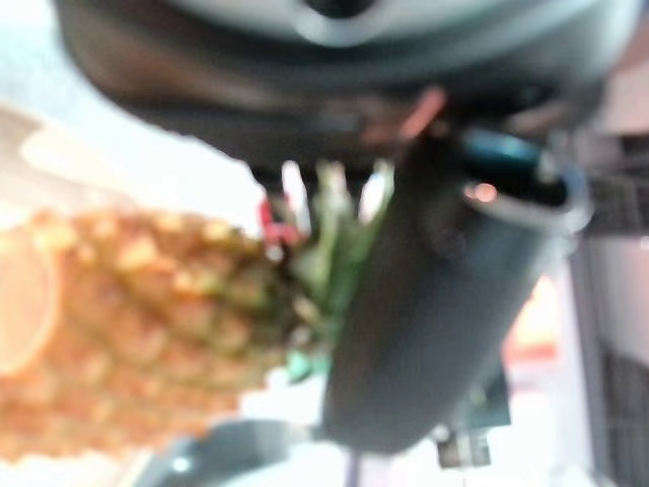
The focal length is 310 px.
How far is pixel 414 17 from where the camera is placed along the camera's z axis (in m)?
0.040

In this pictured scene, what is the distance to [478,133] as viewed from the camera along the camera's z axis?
51 millimetres

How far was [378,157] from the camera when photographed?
0.070 metres

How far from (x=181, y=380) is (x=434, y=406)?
78 millimetres

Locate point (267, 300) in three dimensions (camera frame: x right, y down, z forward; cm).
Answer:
(-2.4, 1.5, 10.3)

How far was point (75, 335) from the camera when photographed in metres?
0.087

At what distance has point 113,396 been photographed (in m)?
0.094

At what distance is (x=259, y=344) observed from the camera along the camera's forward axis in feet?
0.322

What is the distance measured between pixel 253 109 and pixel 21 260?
0.274 ft

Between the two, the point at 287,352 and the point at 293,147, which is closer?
the point at 293,147

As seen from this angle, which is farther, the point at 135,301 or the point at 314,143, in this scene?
the point at 135,301

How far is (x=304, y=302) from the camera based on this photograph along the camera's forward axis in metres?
0.099

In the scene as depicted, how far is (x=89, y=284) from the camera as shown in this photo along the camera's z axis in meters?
0.088

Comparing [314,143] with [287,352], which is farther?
[287,352]

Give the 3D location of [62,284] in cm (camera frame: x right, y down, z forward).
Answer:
(-7.7, 0.8, 8.6)

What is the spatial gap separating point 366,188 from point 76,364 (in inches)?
3.82

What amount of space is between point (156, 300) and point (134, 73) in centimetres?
6.5
